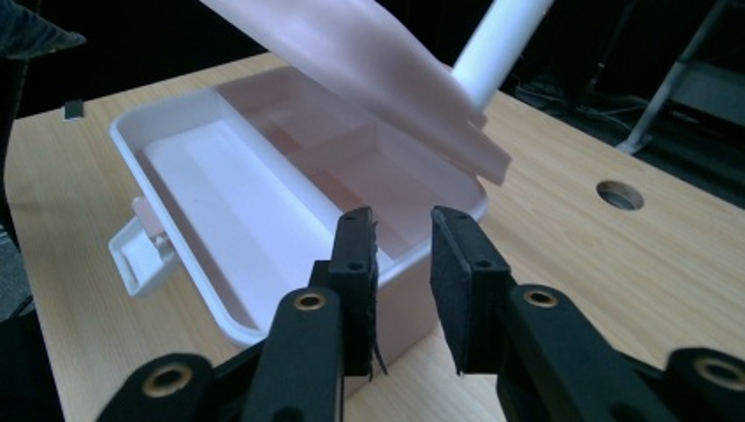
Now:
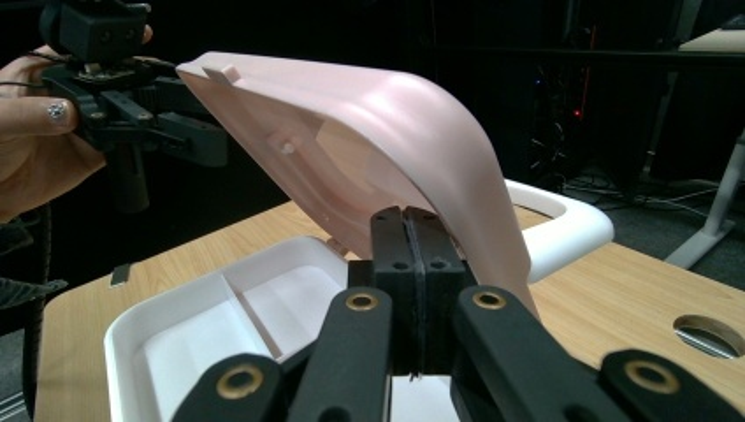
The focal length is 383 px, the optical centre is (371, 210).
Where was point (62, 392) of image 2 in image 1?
[40, 214]
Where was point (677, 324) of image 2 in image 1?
[598, 186]
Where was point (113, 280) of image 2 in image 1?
[66, 114]
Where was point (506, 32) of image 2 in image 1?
out of view
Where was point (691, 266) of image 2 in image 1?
hidden
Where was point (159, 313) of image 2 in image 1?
[156, 122]
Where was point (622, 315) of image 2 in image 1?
[560, 177]
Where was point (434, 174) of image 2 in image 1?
moved
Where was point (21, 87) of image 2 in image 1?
out of view
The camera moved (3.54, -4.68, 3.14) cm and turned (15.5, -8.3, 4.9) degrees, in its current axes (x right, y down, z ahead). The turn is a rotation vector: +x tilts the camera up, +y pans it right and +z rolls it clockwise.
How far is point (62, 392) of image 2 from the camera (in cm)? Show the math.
Match in image 1: (40, 214)
Lens distortion: small
Without the rotation = (40, 214) rotated by (-15.5, 8.3, -4.9) degrees = (120, 339)
Parallax in x = 120 − 62 = 58 px
Pixels from centre = 120 − 371 = -251 px
Depth = (focal length × move right − pixels from centre × move ahead) / parallax = (383 × 3.54 − (-251) × 3.14) / 58 = (1355.82 − (-788.14)) / 58 = 2143.96 / 58 = 37.0 cm
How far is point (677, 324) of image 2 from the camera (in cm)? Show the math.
Match in image 1: (598, 186)
Lens distortion: small
Without the rotation = (598, 186) rotated by (-15.5, 8.3, -4.9) degrees = (686, 269)
Parallax in y = 269 − 324 = -55 px
Pixels from centre = 269 − 210 = 59 px
Depth = (focal length × move down − pixels from centre × move ahead) / parallax = (383 × (-4.68) − 59 × 3.14) / (-55) = (-1792.44 − 185.26) / (-55) = -1977.7 / (-55) = 36.0 cm
